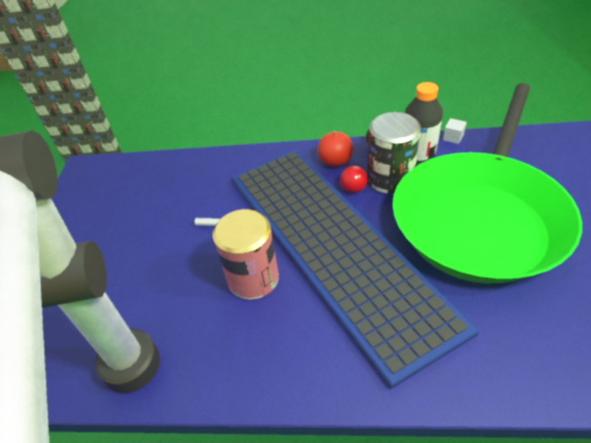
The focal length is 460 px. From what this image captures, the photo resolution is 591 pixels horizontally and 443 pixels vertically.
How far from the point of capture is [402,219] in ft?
2.240

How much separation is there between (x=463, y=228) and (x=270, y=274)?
0.294 metres

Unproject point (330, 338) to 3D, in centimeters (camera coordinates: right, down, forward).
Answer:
(4.3, 14.9, 59.2)

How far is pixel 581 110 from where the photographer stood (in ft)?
6.774

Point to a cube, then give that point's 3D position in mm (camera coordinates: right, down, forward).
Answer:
(454, 131), at (271, -155, 816)

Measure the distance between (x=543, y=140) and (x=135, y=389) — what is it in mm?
753

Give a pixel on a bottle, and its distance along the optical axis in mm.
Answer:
(427, 119), 728 mm

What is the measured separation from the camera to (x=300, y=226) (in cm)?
70.3

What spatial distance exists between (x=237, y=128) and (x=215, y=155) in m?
1.367

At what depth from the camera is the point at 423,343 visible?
0.562 metres

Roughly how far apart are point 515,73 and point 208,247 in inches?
83.49

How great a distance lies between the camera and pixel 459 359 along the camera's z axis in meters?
0.563

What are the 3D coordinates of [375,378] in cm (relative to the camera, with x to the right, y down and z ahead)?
(9.4, 18.5, 55.3)

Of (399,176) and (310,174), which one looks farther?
(310,174)

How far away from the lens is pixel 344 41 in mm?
2672

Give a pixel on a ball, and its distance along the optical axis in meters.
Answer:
(353, 179), 0.736 meters

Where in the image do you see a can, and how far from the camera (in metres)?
(246, 253), 0.563 metres

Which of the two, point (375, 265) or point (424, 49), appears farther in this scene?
point (424, 49)

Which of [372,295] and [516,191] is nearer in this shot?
[372,295]

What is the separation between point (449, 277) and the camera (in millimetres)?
643

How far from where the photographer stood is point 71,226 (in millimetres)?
766
